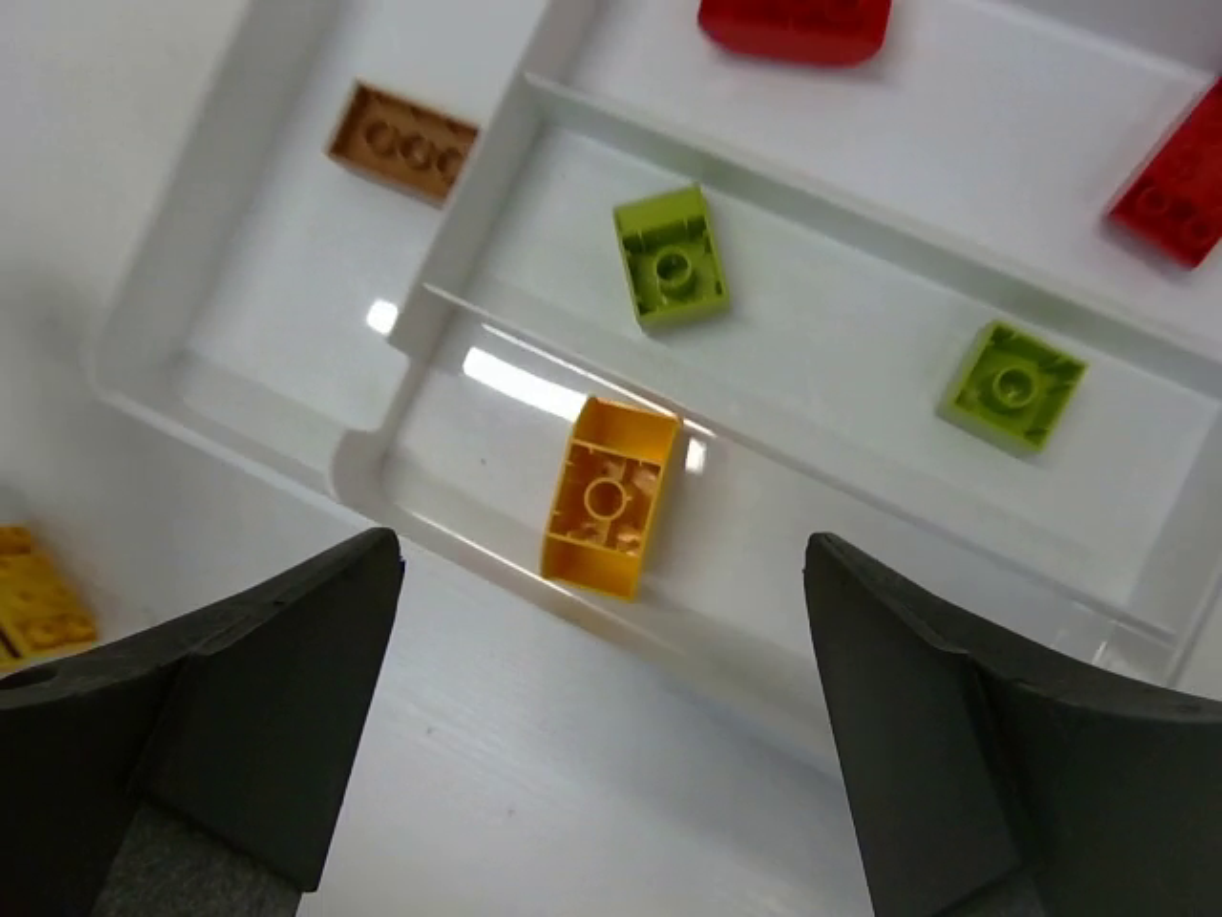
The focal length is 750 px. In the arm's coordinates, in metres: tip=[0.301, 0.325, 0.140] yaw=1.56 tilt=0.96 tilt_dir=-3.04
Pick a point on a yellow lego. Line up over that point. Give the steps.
Yellow lego: at (44, 619)
Spot straight below the gripper: (654, 537)
Offset right in the image ≈ -0.239 m
Offset up in the image ≈ -0.035 m
Image right, in the arm's axes = (cos(yaw), sin(yaw)) = (cos(1.56), sin(1.56)) = (0.011, 1.000)
Image up, in the arm's axes = (-sin(yaw), cos(yaw)) = (-1.000, 0.011)
Move = offset right × image right + offset up × image up = -0.239 × (0.011, 1.000) + (-0.035) × (-1.000, 0.011) = (0.032, -0.239) m
Target = tip + move = (0.301, 0.325) + (0.032, -0.239) = (0.333, 0.086) m
Length of the move = √(0.032² + (-0.239)²) = 0.241 m
Lined up before moving (within 0.02 m)? 0.241 ≥ 0.02, so no
